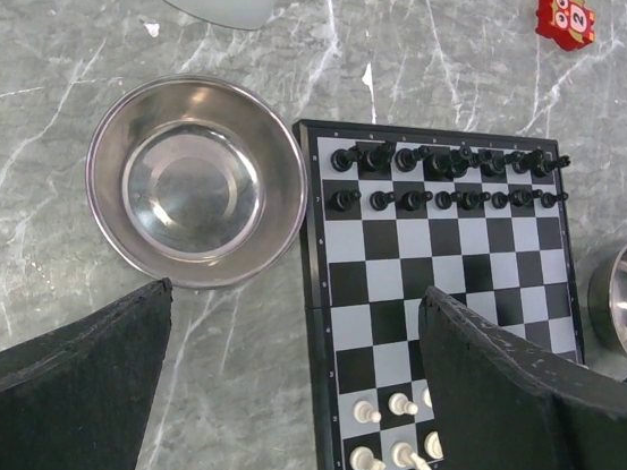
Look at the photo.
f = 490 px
**I need the width of the steel bowl near <196, 164>.**
13.8 cm

**How far is the board near <490, 253> from where the picture was taken?**
43.0 cm

**How far is the steel bowl near <196, 164> to the board near <490, 253>?**
26.1 cm

